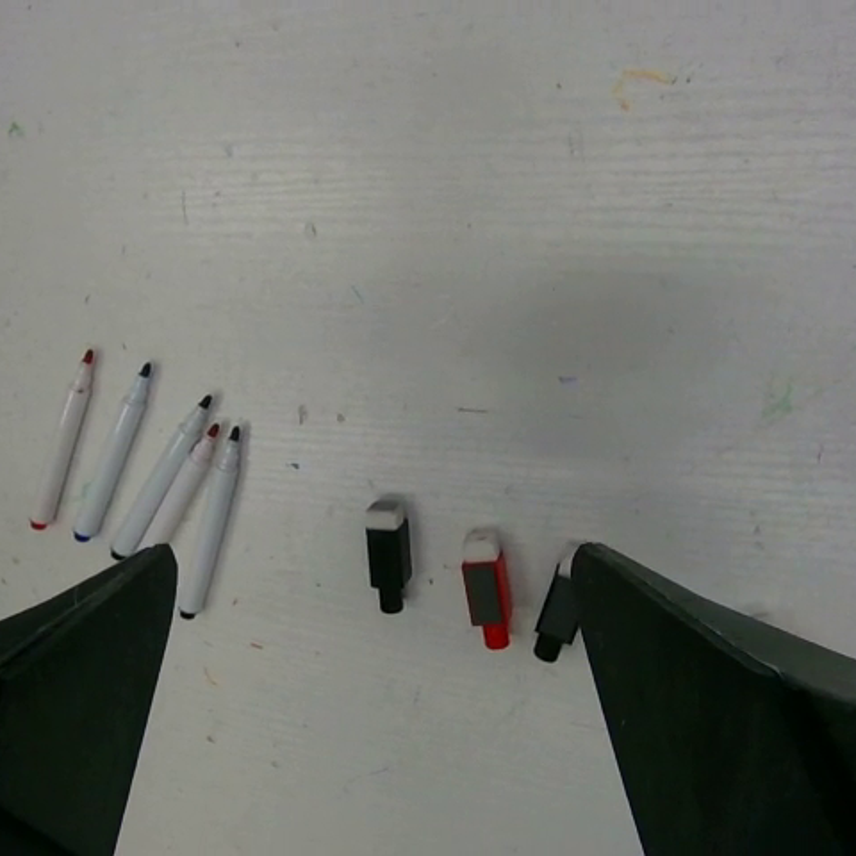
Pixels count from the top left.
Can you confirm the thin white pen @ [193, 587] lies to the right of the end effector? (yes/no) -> no
